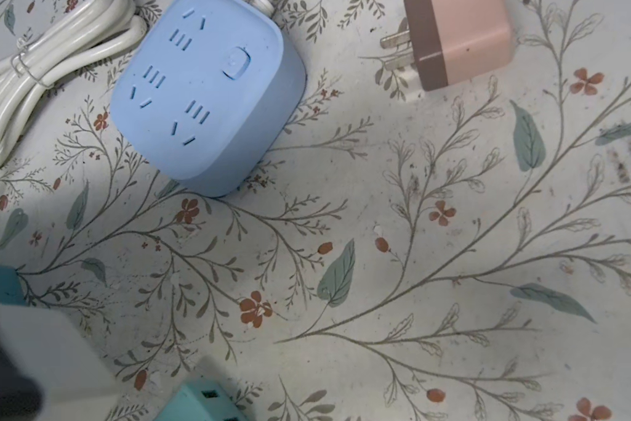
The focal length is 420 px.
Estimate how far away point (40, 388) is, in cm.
8.0
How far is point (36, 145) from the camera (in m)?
0.305
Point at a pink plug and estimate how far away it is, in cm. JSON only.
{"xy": [460, 24], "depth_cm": 19.0}
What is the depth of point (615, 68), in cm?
19.2
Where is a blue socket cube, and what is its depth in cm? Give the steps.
Location: (207, 85)
Endpoints: (156, 166), (262, 13)
Size in the image = sqrt((262 - 156)**2 + (166 - 13)**2) = 186 px
Actual size ~ 9.6 cm
Distance from the camera = focal length * actual size / size in the image = 420 * 9.6 / 186 = 21.7 cm
